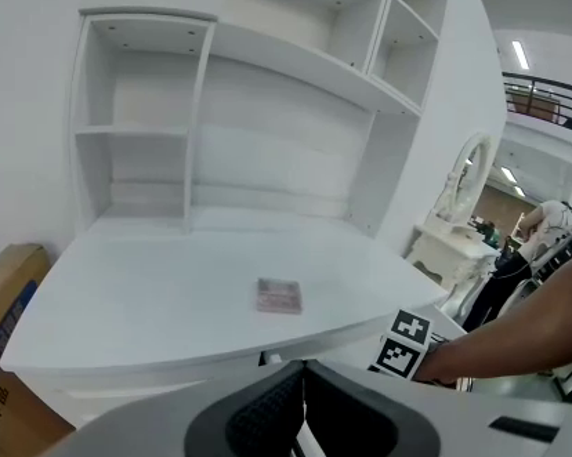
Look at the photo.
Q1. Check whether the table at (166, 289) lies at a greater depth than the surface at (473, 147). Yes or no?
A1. no

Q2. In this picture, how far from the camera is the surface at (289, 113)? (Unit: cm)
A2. 72.9

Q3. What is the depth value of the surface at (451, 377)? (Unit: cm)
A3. 20.5

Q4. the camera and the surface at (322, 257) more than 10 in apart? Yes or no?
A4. yes

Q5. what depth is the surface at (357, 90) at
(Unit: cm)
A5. 63.3

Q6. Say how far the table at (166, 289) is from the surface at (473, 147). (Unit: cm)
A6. 197.7

